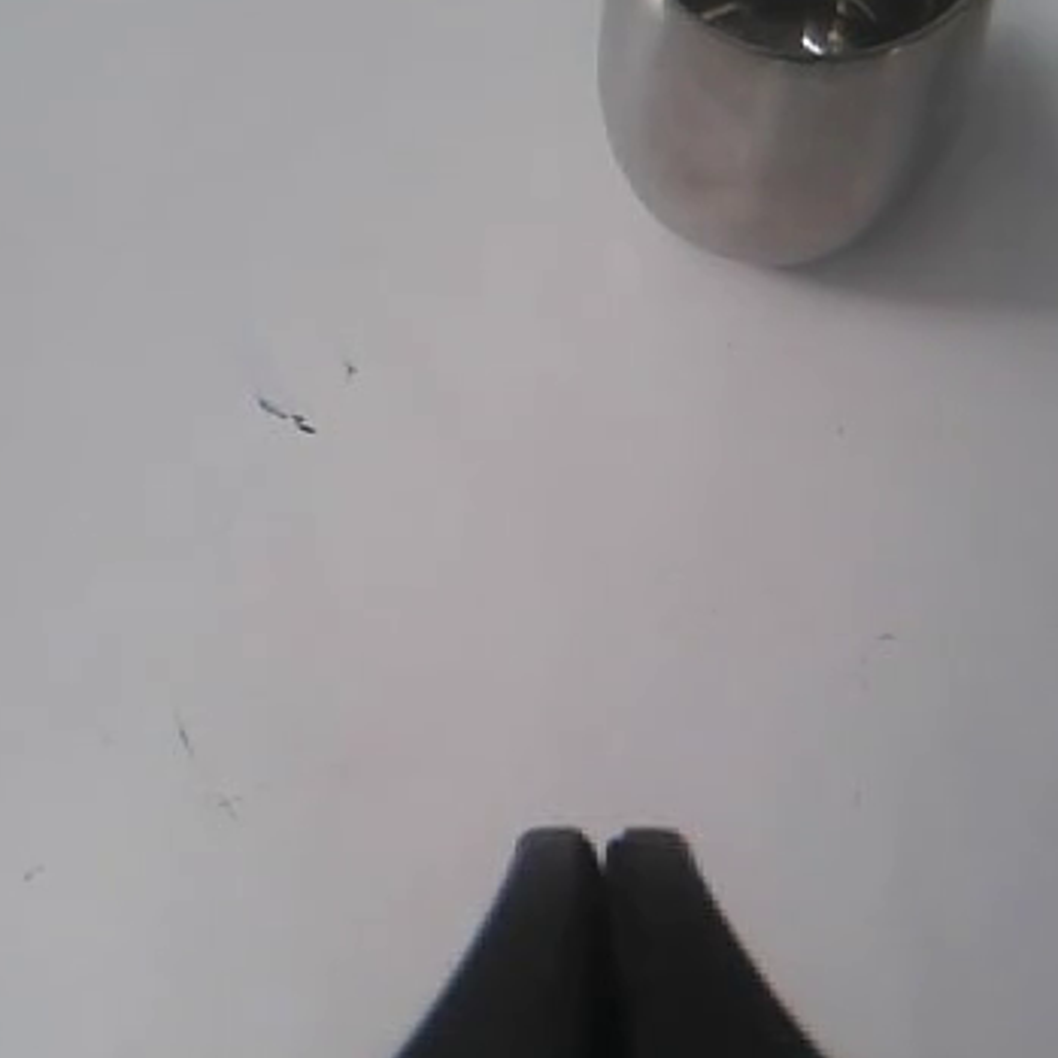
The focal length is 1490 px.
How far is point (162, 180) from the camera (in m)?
0.338
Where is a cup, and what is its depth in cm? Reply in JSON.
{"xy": [795, 25], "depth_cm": 32.5}
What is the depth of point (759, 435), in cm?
31.6
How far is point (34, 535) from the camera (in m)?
0.303
